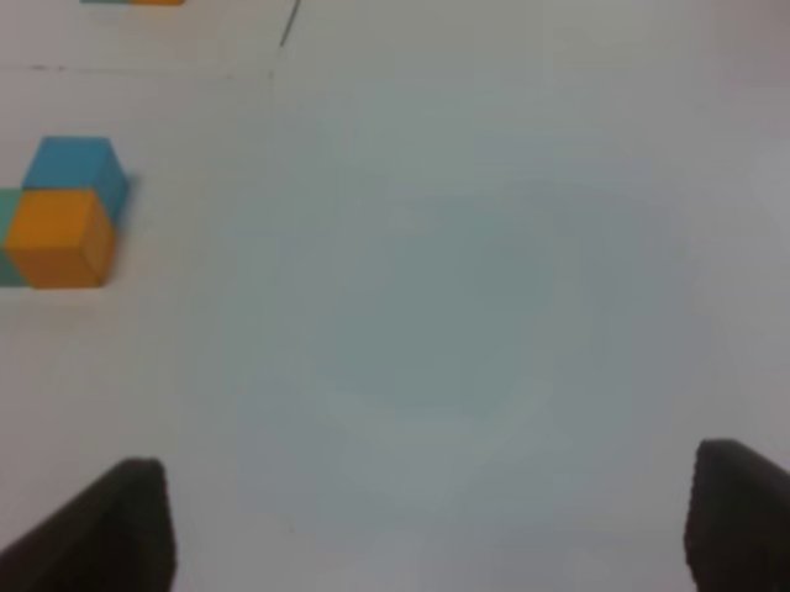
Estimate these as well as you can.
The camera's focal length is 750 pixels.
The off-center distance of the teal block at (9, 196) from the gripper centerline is 0.213 m to the left.
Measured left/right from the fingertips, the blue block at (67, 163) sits 0.187 m to the left.
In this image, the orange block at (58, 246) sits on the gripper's left.
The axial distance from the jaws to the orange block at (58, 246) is 0.299 m.
